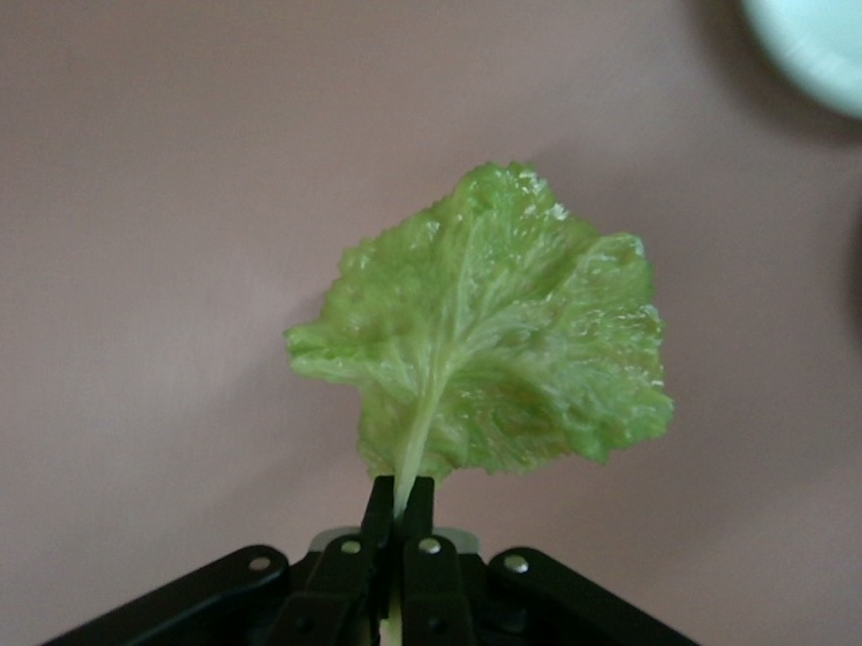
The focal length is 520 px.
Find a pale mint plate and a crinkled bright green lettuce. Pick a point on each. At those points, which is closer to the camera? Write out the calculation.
Pale mint plate: pixel (812, 37), depth ≈ 27.1 cm
Crinkled bright green lettuce: pixel (492, 329), depth ≈ 15.4 cm
Comparison: 15.4 < 27.1
Answer: crinkled bright green lettuce
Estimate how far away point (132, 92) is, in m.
0.270
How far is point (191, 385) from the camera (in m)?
0.293
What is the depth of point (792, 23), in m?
0.267
